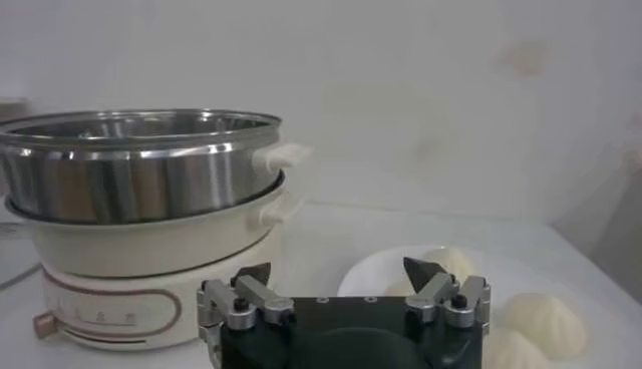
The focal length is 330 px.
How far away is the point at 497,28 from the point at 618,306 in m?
0.486

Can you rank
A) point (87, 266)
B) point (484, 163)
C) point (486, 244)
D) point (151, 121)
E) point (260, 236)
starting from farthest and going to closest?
point (484, 163) > point (486, 244) > point (151, 121) > point (260, 236) > point (87, 266)

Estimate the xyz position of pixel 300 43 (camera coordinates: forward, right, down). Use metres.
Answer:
(0.680, -0.048, -0.303)

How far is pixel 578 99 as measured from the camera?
60.6 centimetres

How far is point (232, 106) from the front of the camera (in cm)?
74.3

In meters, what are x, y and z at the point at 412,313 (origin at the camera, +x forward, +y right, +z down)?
(0.152, 0.041, 0.057)

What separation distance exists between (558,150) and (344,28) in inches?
18.96

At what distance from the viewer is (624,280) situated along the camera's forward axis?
678mm

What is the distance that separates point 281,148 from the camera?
35.9 cm

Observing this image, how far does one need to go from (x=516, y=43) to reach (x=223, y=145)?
0.580 meters

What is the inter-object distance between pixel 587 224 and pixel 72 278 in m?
0.850

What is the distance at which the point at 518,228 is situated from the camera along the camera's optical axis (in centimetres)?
67.1

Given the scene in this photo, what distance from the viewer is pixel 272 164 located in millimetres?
336

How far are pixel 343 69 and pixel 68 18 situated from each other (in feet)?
2.156

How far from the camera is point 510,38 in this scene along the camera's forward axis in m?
0.600

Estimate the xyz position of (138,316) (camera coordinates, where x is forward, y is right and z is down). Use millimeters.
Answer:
(311, -175, 119)

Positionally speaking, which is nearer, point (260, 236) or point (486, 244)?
point (260, 236)

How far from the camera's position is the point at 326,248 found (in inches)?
22.16

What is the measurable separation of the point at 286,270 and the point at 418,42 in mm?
488

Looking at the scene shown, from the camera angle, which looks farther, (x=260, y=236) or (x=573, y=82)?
(x=573, y=82)

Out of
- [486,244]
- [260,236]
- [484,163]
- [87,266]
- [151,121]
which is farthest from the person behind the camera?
[484,163]

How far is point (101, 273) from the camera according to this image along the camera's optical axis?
29.6 centimetres

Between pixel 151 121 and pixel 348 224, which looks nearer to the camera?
pixel 151 121
